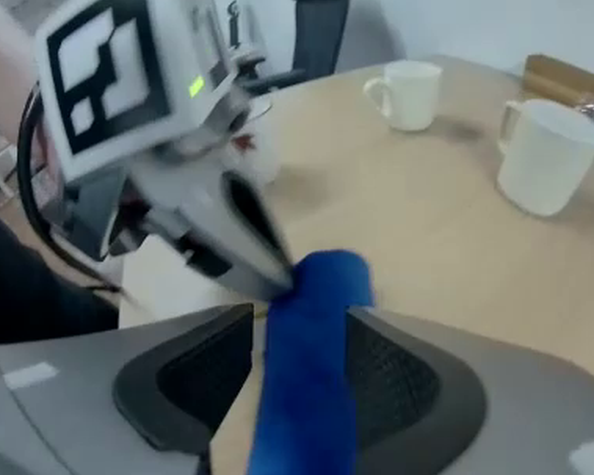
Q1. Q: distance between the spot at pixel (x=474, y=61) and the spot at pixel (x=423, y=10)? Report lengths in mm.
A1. 287

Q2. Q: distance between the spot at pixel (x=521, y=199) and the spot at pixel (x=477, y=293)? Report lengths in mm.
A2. 127

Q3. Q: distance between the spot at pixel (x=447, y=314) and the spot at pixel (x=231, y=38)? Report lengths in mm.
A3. 3253

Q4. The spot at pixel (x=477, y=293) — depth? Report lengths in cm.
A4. 16.4

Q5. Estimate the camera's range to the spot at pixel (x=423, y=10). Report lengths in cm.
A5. 55.6

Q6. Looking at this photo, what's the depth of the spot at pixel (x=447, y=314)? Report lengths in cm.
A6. 16.2

